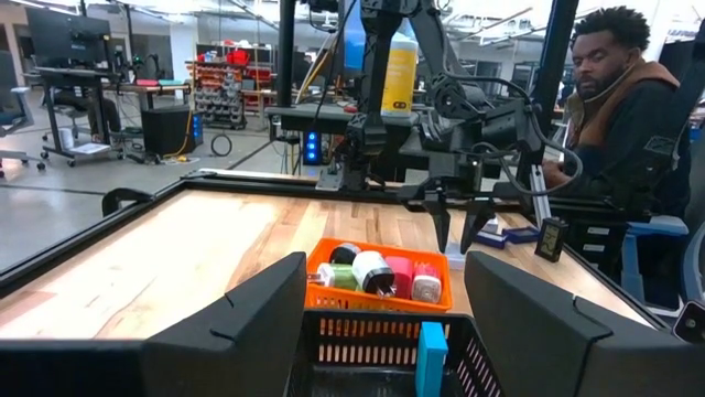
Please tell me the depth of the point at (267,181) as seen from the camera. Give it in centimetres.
80.0 cm.
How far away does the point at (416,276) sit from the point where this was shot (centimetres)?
36.2 cm.
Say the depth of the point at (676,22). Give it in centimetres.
260.6 cm.
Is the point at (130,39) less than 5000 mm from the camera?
Yes.
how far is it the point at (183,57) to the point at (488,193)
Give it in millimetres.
4565 mm.
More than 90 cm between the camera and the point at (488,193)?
No.
